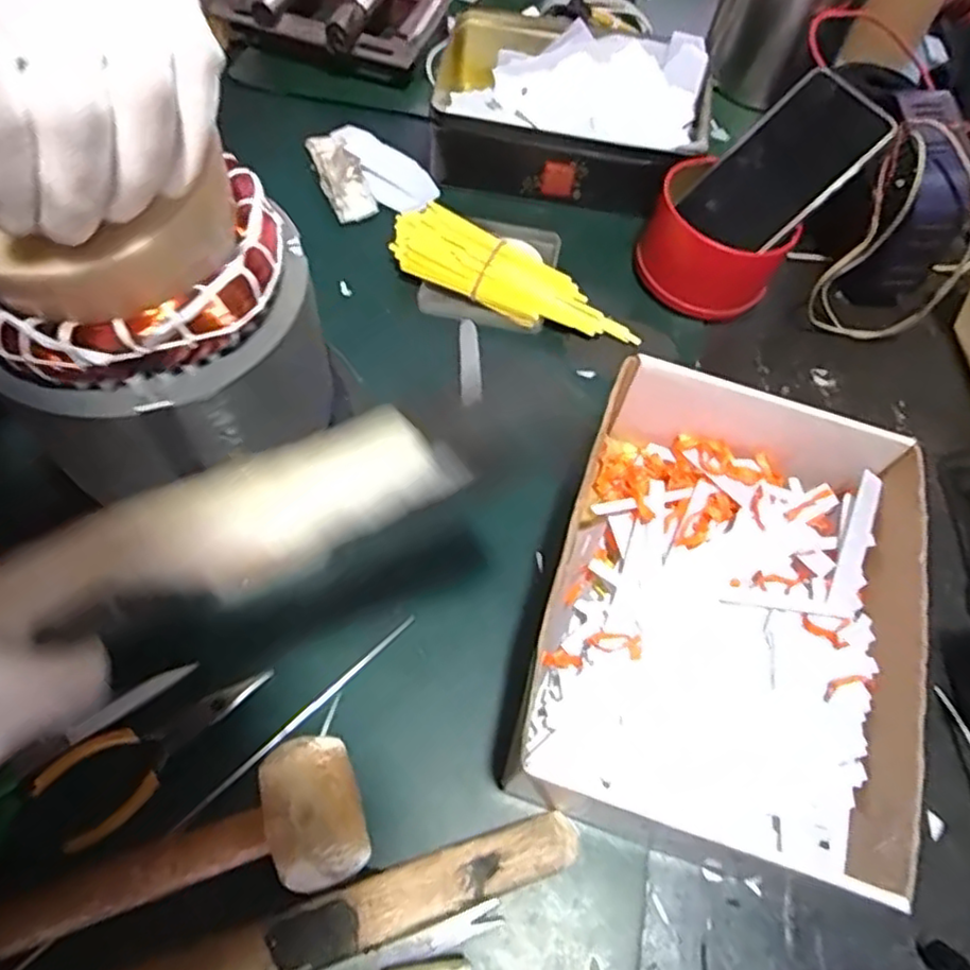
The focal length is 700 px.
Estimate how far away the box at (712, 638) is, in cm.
38.6
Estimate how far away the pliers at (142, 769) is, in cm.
36.1
